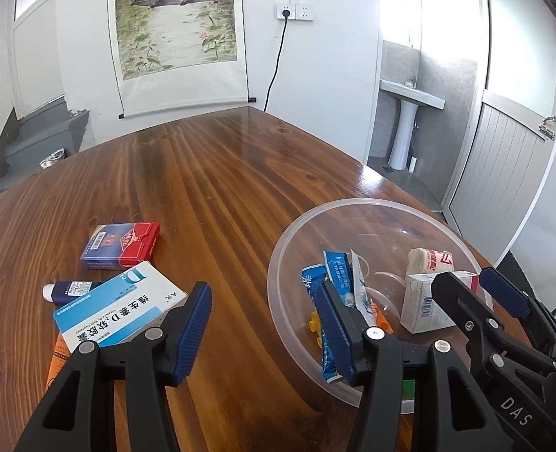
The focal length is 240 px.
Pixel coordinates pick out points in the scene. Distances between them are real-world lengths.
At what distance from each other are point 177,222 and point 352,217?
0.21m

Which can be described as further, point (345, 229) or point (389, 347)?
point (345, 229)

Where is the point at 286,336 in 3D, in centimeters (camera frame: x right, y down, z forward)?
(0.6, 7.3, 14.8)

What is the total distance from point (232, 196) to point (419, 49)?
2339 mm

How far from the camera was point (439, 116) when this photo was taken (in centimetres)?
146.7

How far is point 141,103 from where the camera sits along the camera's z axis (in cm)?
102.9

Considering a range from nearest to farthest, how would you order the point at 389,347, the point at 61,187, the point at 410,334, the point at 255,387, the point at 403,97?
the point at 389,347 < the point at 255,387 < the point at 410,334 < the point at 61,187 < the point at 403,97

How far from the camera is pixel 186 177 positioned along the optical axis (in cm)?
36.3

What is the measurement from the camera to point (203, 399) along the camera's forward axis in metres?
0.14

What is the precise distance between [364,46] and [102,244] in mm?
1280

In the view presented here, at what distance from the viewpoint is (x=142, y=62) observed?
0.88 metres

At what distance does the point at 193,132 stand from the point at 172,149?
9.9 cm

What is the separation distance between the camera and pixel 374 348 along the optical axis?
6.9 centimetres

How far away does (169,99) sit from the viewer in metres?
1.03

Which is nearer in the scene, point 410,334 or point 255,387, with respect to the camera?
point 255,387

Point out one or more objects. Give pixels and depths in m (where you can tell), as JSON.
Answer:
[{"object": "white-and-blue medicine box", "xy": [118, 309], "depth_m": 0.149}, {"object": "red-and-blue card pack", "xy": [121, 242], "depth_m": 0.222}, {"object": "dark blue tube", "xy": [69, 291], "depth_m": 0.166}, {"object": "orange packet", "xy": [56, 359]}]

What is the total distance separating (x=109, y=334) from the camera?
128 mm

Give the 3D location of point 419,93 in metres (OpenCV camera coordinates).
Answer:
(1.143, -1.032, 1.451)
